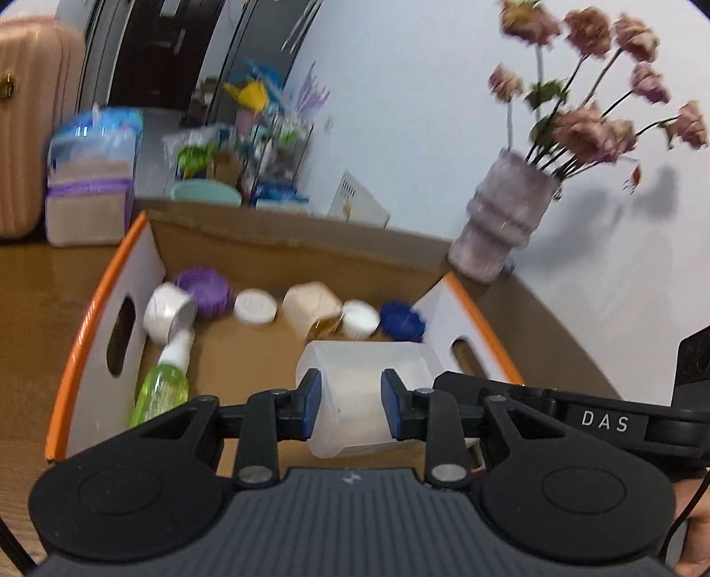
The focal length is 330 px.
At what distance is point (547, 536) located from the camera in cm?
3.7

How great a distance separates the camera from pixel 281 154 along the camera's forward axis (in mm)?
1822

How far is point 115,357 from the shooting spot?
17.5 cm

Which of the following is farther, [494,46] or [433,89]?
[433,89]

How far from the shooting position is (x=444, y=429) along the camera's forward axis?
79mm

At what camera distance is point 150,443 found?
62 mm

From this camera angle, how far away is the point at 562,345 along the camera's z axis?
0.55 metres

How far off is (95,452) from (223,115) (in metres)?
3.02

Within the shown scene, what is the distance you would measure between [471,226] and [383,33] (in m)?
1.31

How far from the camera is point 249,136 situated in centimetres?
204.0

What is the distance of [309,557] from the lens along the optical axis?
3.8cm

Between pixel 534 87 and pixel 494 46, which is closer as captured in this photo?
pixel 534 87

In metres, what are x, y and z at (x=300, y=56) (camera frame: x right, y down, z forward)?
(-0.438, -1.931, 2.132)

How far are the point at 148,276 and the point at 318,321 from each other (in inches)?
6.19

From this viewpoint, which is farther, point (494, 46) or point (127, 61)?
point (127, 61)

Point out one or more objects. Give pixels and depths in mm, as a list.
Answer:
- blue lid [402, 320]: 359 mm
- purple lid [204, 291]: 273 mm
- white jar [167, 313]: 214 mm
- beige-capped amber bottle [311, 306]: 297 mm
- open cardboard box [147, 266]: 242 mm
- green spray bottle [162, 389]: 177 mm

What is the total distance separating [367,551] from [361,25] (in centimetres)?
204.5

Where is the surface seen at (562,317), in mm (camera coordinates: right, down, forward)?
(460, 47, 634)
